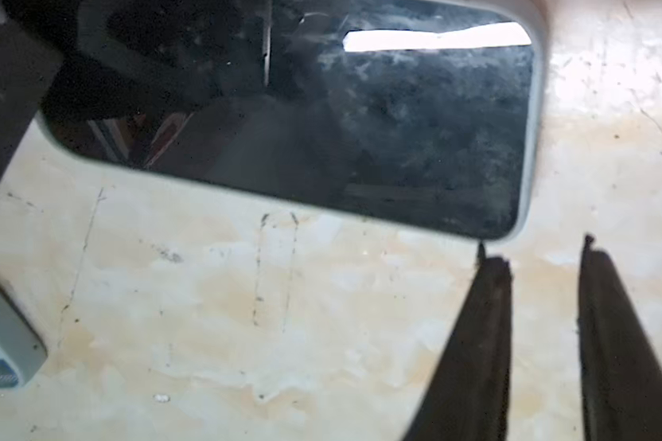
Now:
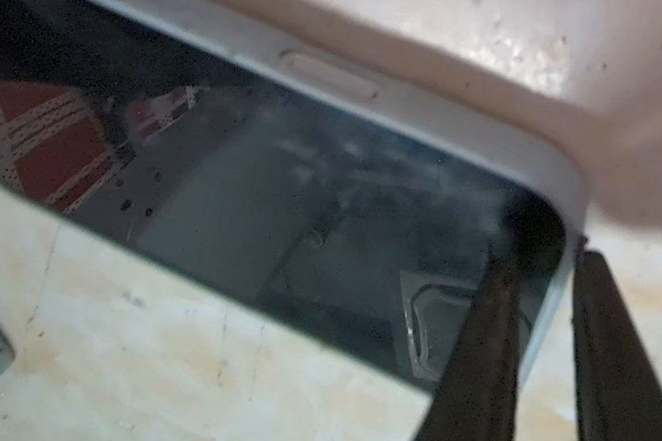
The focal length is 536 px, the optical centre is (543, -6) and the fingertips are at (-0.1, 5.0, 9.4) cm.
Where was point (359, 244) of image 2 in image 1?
[379, 111]
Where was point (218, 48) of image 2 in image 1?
out of view
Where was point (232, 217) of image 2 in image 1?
[269, 133]
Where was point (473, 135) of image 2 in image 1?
out of view
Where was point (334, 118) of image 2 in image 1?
[343, 1]
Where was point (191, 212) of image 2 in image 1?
[232, 138]
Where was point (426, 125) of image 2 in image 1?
out of view
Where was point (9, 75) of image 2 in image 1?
[73, 50]
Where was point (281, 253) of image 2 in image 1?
[312, 142]
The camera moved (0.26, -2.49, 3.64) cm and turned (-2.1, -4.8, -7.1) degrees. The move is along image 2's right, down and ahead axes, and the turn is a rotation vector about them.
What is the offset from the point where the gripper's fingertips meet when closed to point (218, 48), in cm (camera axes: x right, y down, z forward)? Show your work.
In image 1: out of view, so can't triangulate
Depth: about 9.9 cm
Right of the camera = (x - centre x) * depth / focal length = (218 - 543) * 9.9 / 536 = -6.0 cm
Down from the camera = (y - centre y) * depth / focal length = (48 - (-6)) * 9.9 / 536 = 1.0 cm
From the fingertips = (right, down, depth) - fingertips = (-6.0, 1.0, 9.9) - (-0.1, 5.0, 9.4) = (-5.9, -4.0, 0.5) cm
Would closing now pinch that exact spot? no
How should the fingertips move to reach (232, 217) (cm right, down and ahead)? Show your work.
In image 1: (269, 133)
Lens distortion: small
Corrected for the turn = (269, 133) rotated by (2.1, 4.8, 7.1) degrees = (312, 77)
Parallax in y = 77 - 217 = -140 px
Pixels from centre = 77 - (-6) = 83 px
Depth = (focal length * move down - pixels from centre * move ahead) / parallax = (536 * (-2.49) - 83 * 3.64) / (-140) = (-1334.64 - 302.12) / (-140) = -1636.76 / (-140) = 11.7 cm
Right of the camera: about -6.9 cm
Down from the camera: about 4.5 cm
From the fingertips = (right, down, depth) - fingertips = (-6.9, 4.5, 11.7) - (-0.1, 5.0, 9.4) = (-6.8, -0.5, 2.3) cm
Would closing now pinch that exact spot? no
